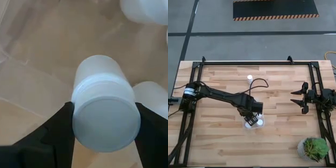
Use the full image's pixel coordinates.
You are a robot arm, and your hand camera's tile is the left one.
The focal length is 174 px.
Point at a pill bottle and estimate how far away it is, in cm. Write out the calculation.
Position in the image: (105, 110)
Edge pixels: (74, 104), (134, 102)
Apparent size = sqrt((134 - 74)^2 + (104 - 102)^2) = 60 px
Physical size ≈ 3.2 cm
Depth = focal length * physical size / apparent size = 174 * 3.2 / 60 = 9.3 cm
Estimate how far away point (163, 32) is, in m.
0.166
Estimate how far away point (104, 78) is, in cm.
10.4
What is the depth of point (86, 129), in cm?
9.2
